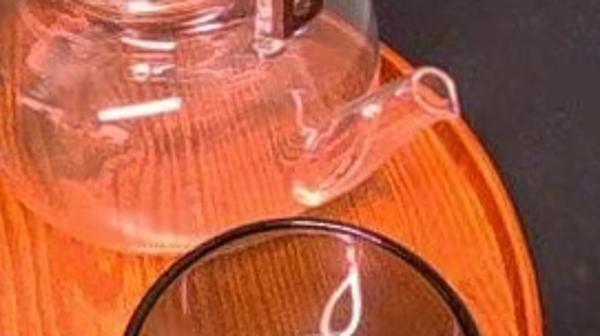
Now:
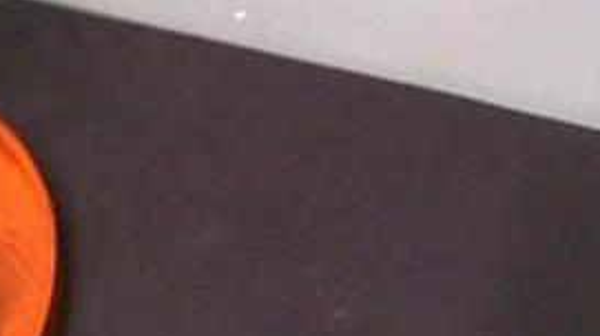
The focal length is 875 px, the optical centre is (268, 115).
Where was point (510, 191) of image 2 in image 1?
out of view
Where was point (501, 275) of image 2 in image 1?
out of view
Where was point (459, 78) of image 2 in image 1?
out of view
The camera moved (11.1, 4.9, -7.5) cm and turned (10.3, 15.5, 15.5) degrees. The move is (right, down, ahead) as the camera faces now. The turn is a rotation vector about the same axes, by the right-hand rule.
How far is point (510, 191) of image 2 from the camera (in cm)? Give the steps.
In image 1: out of view, so can't triangulate
Depth ≈ 36.6 cm
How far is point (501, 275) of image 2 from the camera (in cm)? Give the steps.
In image 1: out of view, so can't triangulate
Depth ≈ 32.8 cm
